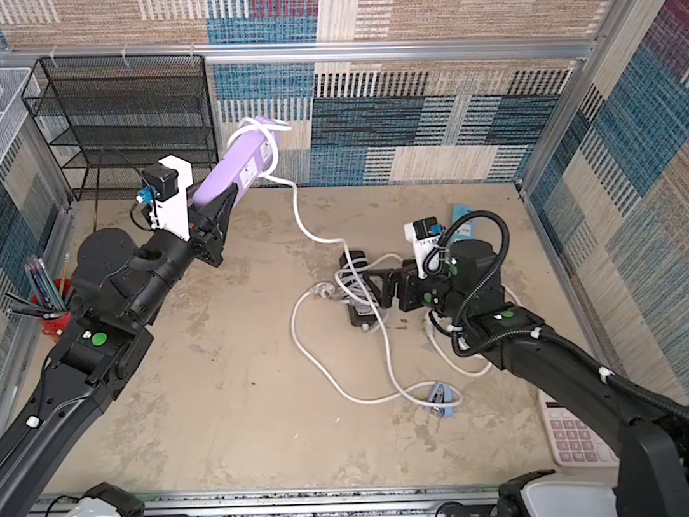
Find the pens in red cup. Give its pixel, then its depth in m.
(47, 294), 0.914 m
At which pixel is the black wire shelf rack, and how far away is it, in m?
(96, 112), 1.084 m
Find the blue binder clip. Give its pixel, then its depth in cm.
(440, 399), 87.0 cm
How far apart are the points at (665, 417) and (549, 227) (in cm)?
81.6
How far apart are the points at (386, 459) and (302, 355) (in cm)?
23.1
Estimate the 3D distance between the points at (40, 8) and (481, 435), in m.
1.115
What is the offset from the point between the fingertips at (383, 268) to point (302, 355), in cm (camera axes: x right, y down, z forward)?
-14.2, 17.2, 6.5
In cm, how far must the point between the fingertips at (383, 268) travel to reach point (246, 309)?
31.6
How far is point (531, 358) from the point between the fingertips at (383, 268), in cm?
32.5
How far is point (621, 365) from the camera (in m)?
0.945
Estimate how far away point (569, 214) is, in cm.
109.7
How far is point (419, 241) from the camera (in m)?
0.768
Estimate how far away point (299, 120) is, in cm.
111.9
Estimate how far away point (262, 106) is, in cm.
108.9
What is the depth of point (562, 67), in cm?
102.0
